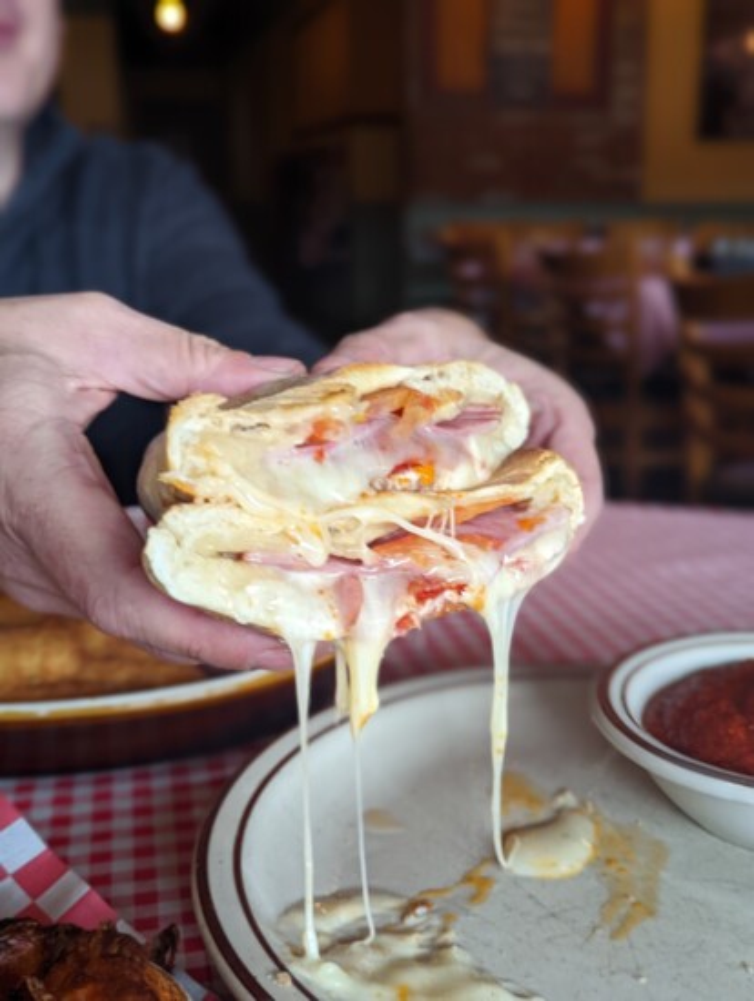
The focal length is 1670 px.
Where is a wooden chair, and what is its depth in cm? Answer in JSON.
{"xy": [616, 363], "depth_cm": 305.5}
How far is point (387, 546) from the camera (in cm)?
82.1
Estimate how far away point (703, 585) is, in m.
1.295
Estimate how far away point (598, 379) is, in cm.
316.3
